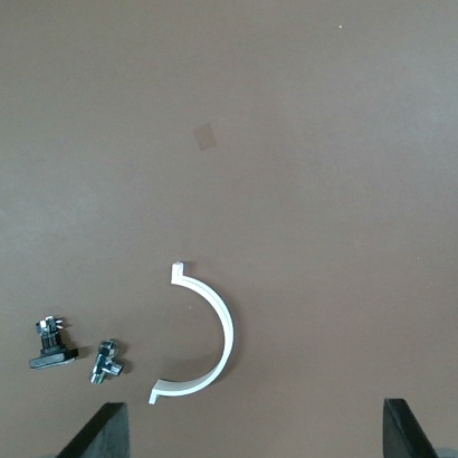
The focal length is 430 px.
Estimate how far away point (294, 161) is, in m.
0.549
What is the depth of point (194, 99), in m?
0.545
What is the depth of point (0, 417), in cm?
61.0
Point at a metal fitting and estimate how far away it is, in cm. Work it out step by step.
Location: (108, 360)
Opposite edges: (104, 379), (115, 341)
Apparent size = √((115 − 104)² + (379 − 341)²) = 40 px
True size ≈ 5.5 cm
Distance = focal length × true size ÷ apparent size = 430 × 5.5 ÷ 40 = 59.1 cm
